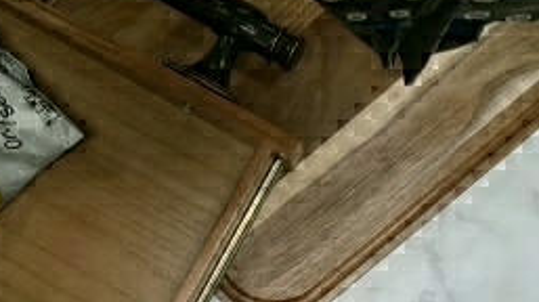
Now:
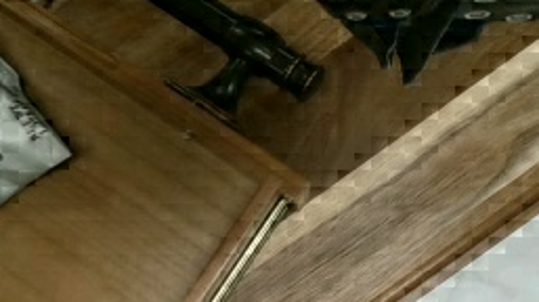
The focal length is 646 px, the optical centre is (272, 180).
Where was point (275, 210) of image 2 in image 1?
[272, 171]
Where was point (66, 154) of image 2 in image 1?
[78, 135]
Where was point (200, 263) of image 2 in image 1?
[208, 224]
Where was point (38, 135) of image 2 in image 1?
[52, 120]
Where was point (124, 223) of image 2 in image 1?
[137, 194]
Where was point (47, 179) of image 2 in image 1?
[62, 160]
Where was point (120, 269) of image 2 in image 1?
[137, 235]
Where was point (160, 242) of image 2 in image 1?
[171, 208]
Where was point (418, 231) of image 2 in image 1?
[402, 179]
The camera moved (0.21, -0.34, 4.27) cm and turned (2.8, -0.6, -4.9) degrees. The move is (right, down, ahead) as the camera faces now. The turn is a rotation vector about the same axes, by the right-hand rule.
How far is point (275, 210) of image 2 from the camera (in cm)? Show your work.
In image 1: (272, 171)
Lens distortion: small
Corrected for the turn = (272, 171) rotated by (-2.8, 0.6, 4.9) degrees = (278, 203)
Shift in y = 203 − 210 = -7 px, too small to triangulate
Estimated depth ≈ 34.2 cm
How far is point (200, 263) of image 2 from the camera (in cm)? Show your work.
In image 1: (208, 224)
Lens distortion: small
Corrected for the turn = (208, 224) rotated by (-2.8, 0.6, 4.9) degrees = (210, 250)
Shift in y = 250 − 263 = -13 px
Pixels from centre = 250 − 180 = 70 px
Depth = (focal length × move down − pixels from centre × move ahead) ÷ shift = (646 × (-0.34) − 70 × 4.27) ÷ (-13) = (-219.64 − 298.9) ÷ (-13) = -518.54 ÷ (-13) = 39.9 cm
